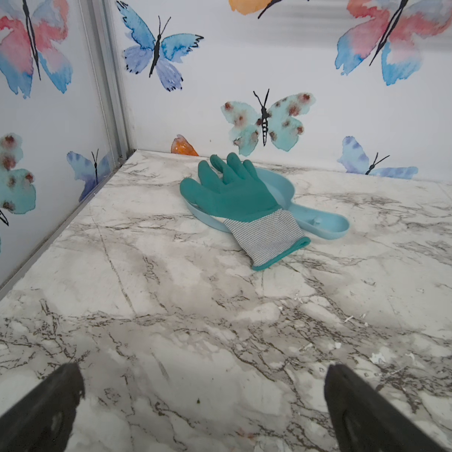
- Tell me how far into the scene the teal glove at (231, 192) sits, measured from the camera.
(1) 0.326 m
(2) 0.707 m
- 1
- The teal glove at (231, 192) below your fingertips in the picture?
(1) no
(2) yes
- 1
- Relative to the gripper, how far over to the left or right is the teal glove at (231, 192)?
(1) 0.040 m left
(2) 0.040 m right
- 2
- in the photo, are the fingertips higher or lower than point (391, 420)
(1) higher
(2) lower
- 1
